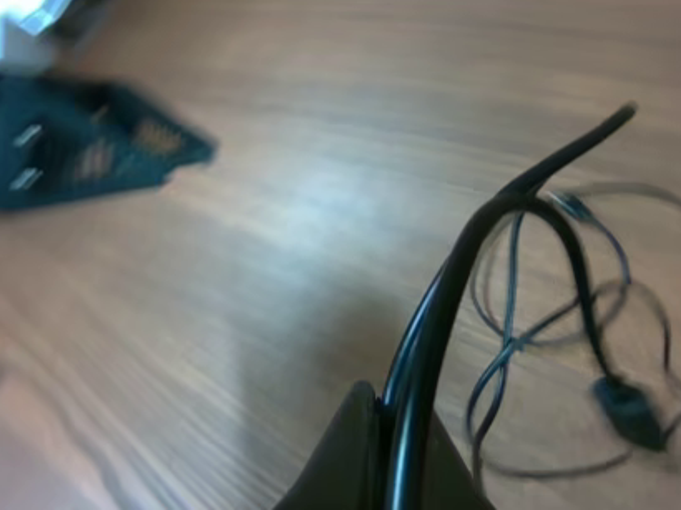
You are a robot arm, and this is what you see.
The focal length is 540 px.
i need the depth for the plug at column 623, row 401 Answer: 35 cm
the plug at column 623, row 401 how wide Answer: 3 cm
